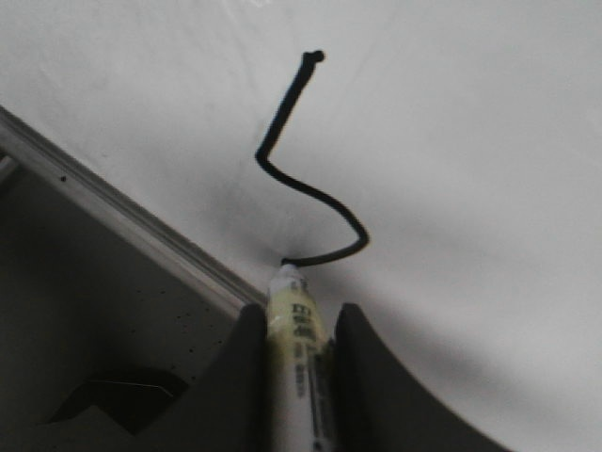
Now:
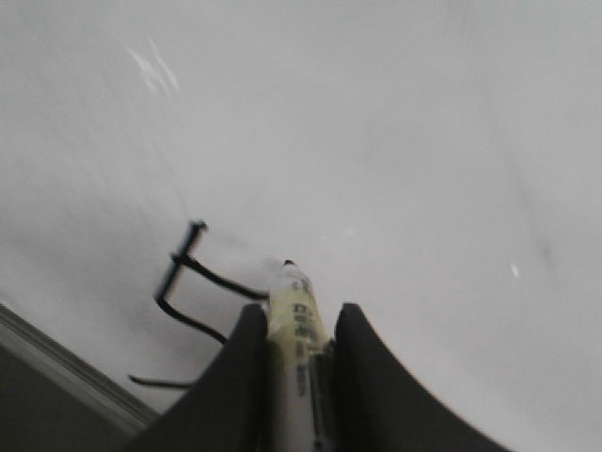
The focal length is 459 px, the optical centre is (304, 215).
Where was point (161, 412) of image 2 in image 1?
[260, 291]
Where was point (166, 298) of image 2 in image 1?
[269, 157]
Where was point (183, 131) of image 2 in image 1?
out of view
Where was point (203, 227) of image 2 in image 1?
[319, 58]
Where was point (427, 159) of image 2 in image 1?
out of view
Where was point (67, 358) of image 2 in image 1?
[157, 224]
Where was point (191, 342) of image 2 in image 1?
[297, 212]
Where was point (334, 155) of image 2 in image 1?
out of view
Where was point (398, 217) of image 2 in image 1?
out of view
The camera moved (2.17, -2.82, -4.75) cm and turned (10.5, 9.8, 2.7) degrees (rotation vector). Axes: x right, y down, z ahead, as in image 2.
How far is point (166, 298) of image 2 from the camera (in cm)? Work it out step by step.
Same point in image 1: (269, 157)
Lens distortion: small
Corrected for the turn = (269, 157) rotated by (-10.5, -9.8, -2.7) degrees = (188, 245)
Parallax in y = 245 - 298 = -53 px
Pixels from centre = 245 - 215 = 30 px
Depth = (focal length * move down - pixels from centre * move ahead) / parallax = (459 * (-2.82) - 30 * (-4.75)) / (-53) = (-1294.38 - (-142.5)) / (-53) = -1151.88 / (-53) = 21.7 cm
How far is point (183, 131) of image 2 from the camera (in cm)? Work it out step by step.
Same point in image 1: out of view, so can't triangulate
Depth by eye ≈ 19.9 cm
